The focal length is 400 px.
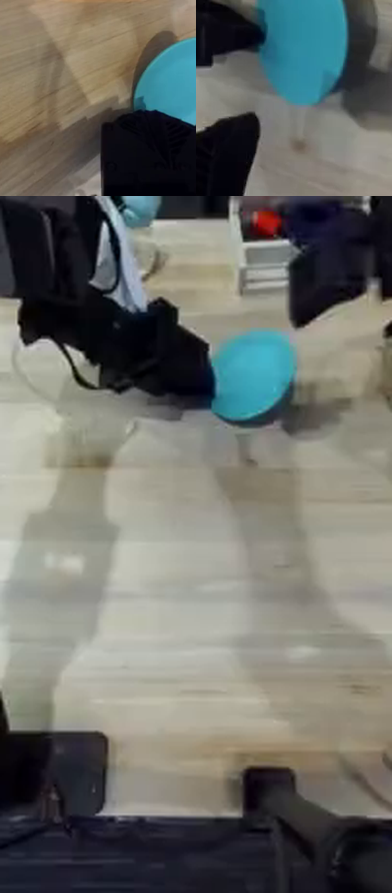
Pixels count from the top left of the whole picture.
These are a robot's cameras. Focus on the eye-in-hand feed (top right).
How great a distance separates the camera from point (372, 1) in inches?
12.29

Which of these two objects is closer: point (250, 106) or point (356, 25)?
point (356, 25)

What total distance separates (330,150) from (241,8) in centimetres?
14.9

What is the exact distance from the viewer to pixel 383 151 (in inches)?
12.96

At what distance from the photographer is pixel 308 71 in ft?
1.104

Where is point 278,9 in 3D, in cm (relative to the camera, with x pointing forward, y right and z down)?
(34.1, -1.2, -7.5)

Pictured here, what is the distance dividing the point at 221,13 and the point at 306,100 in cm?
9.9

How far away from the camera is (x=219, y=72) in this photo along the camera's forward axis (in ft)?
1.265

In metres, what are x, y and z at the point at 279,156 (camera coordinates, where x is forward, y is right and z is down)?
(0.373, -0.012, 0.053)

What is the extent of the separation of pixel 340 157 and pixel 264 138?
74 mm

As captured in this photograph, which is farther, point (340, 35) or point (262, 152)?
point (262, 152)

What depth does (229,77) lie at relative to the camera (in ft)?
1.252

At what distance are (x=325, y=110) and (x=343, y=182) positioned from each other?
66mm

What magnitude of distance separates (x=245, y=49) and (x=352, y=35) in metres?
0.100

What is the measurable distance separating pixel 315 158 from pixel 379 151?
2.32 inches

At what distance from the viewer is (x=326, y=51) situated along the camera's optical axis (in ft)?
1.067

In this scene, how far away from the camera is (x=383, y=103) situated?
0.322 meters

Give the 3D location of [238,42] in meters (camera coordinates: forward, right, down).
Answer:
(0.327, -0.043, -0.045)

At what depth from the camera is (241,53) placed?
372 mm

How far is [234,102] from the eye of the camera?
384mm
